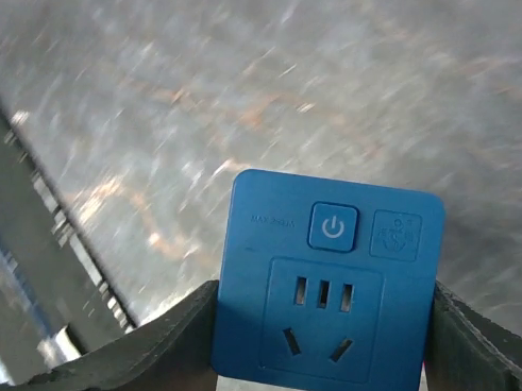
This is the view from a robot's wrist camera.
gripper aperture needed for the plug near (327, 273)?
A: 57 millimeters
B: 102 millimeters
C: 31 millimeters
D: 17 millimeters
A: 57 millimeters
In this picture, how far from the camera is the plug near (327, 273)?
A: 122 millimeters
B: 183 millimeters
A: 122 millimeters
